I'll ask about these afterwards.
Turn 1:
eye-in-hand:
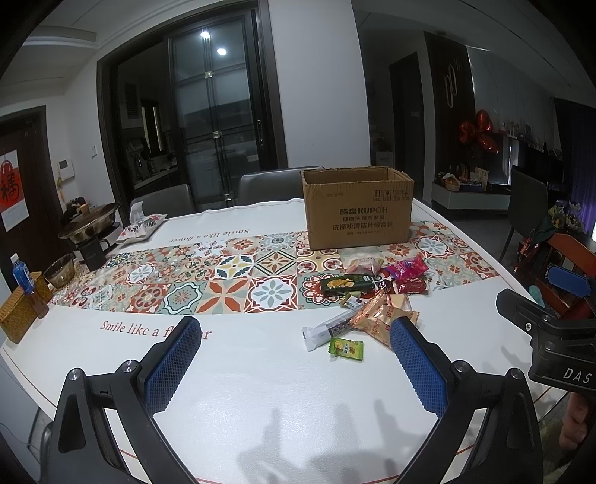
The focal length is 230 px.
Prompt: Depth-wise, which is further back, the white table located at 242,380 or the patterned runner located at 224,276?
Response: patterned runner

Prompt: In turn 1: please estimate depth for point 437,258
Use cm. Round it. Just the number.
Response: 43

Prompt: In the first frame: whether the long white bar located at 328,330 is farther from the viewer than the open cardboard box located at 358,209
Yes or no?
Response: no

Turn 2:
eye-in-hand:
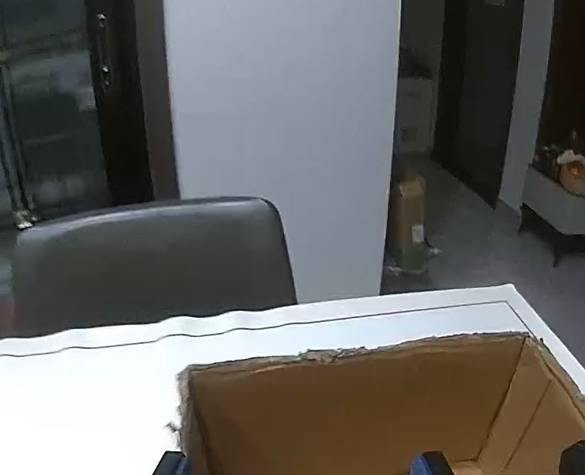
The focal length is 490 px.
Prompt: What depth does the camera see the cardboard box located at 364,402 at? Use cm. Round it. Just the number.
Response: 30

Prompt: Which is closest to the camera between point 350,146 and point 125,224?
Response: point 125,224

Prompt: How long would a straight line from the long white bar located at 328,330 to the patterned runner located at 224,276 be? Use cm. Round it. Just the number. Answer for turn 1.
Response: 26

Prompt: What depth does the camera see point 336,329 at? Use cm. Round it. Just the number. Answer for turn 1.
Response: 29

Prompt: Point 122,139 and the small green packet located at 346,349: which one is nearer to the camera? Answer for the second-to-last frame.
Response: small green packet located at 346,349

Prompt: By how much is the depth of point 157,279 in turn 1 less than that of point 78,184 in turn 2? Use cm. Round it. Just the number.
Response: 88

